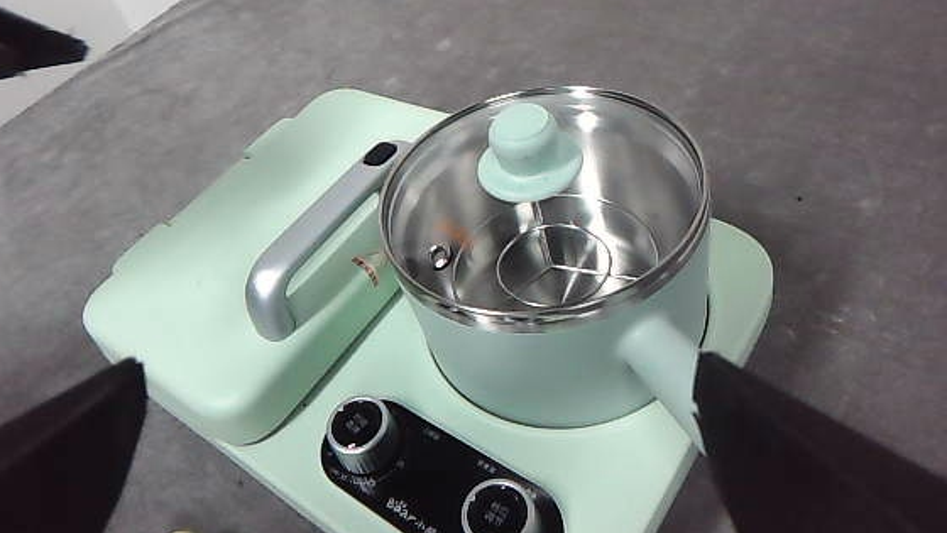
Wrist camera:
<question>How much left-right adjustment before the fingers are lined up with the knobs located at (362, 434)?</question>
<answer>Left 2.8 centimeters</answer>
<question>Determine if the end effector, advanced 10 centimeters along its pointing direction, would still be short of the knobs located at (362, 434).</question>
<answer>Yes</answer>
